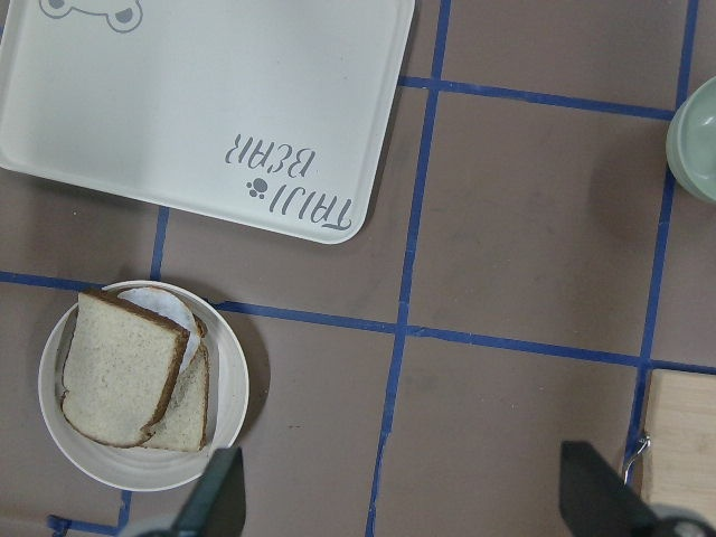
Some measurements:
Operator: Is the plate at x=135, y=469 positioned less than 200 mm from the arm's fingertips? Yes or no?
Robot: No.
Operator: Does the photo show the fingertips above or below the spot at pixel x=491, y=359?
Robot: Below.
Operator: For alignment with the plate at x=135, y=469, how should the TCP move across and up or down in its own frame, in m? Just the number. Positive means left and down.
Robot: (0.233, 0.170)
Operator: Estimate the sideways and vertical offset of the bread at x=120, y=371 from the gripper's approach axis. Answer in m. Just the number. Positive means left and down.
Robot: (0.231, 0.064)
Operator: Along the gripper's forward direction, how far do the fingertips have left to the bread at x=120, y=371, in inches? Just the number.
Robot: 12.1
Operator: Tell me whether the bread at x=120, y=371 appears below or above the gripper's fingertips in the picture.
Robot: Above.
